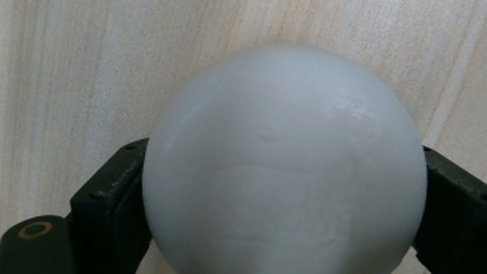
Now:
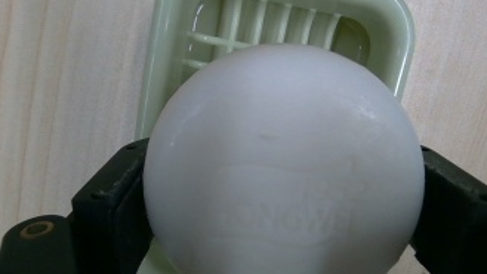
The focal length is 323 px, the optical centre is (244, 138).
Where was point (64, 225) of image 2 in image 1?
on the gripper
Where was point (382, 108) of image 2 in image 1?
moved
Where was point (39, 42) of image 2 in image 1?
out of view
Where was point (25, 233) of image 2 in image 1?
on the gripper
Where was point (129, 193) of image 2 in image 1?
on the gripper
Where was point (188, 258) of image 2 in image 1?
moved
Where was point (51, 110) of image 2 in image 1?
out of view
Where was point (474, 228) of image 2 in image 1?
on the gripper
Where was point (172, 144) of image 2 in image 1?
moved
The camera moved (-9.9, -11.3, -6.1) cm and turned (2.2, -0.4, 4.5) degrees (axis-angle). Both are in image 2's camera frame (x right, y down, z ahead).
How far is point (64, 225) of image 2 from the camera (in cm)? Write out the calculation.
In image 1: it moves with the camera, so can't triangulate
Depth ≈ 6.6 cm
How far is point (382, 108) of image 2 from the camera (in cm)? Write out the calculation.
In image 1: it moved, so can't triangulate
Depth ≈ 6.7 cm
